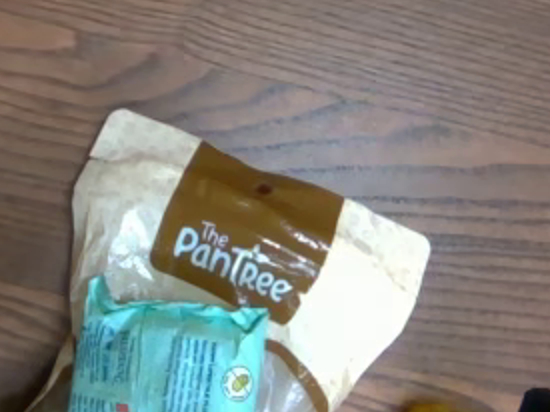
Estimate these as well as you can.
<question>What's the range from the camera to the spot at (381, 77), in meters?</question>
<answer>0.326 m.</answer>
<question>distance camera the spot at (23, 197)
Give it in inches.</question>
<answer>11.4 in.</answer>
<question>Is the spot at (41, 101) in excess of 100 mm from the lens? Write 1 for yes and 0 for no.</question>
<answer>1</answer>
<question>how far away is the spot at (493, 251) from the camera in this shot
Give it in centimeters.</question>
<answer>33.3 cm.</answer>
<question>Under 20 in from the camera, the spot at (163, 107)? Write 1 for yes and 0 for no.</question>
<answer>1</answer>
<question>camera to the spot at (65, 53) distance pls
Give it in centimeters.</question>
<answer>29.6 cm.</answer>
